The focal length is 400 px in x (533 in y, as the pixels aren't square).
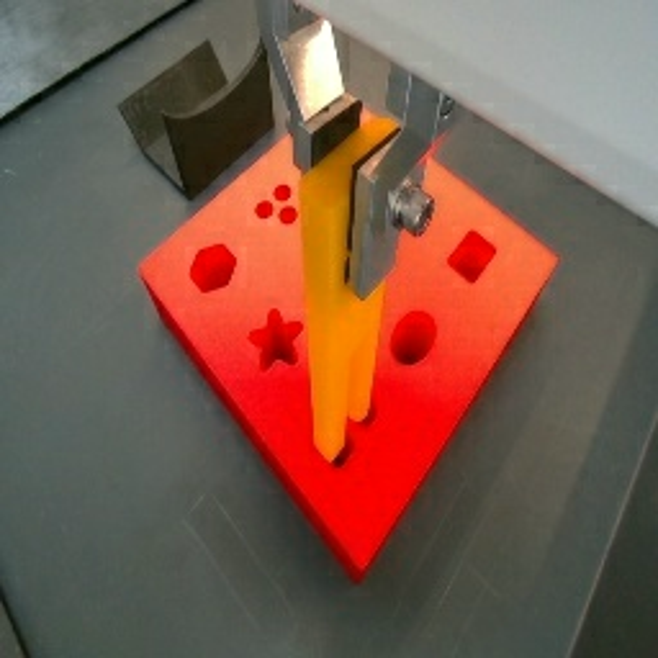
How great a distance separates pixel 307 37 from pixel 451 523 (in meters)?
0.246

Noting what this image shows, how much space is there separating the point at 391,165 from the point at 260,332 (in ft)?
0.618

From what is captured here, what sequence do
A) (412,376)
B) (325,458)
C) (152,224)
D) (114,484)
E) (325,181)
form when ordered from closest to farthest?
(325,181)
(325,458)
(412,376)
(114,484)
(152,224)

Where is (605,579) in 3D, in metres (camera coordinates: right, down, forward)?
(0.182, 0.119, 0.256)

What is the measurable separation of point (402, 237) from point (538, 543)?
18.7 cm

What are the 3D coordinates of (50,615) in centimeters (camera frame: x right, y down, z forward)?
(-17.3, 13.6, 25.4)

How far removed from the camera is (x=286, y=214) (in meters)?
0.329

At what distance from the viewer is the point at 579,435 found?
0.297 metres

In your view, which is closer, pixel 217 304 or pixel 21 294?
pixel 217 304

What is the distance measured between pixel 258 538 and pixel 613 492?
0.817ft

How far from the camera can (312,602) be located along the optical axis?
10.07 inches

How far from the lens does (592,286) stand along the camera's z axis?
1.154 ft

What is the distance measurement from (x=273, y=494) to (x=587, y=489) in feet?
0.727

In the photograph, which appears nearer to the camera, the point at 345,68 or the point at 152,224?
the point at 152,224

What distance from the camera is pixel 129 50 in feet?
1.667

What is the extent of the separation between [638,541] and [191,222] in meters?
0.352

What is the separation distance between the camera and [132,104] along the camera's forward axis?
0.409 m

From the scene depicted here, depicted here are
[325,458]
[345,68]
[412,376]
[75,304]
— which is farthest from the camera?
[345,68]

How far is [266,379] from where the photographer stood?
0.265m

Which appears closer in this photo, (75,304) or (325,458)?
(325,458)

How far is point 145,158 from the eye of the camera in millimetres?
425

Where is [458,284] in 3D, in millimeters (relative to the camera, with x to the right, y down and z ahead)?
(100, -26, 293)

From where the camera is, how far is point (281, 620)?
0.826 feet
